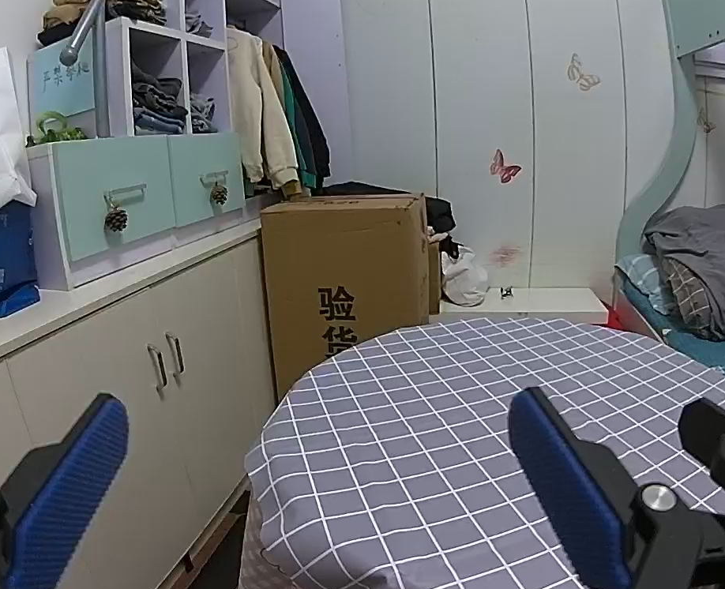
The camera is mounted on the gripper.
From the camera, how far is pixel (534, 234), in m?
1.89m.

From the camera, how far is pixel (288, 54), in m?
1.80m.

From the camera, how far is pixel (342, 93), in m?
1.83m.

From the camera, how far is pixel (11, 545), in m?
0.06m.

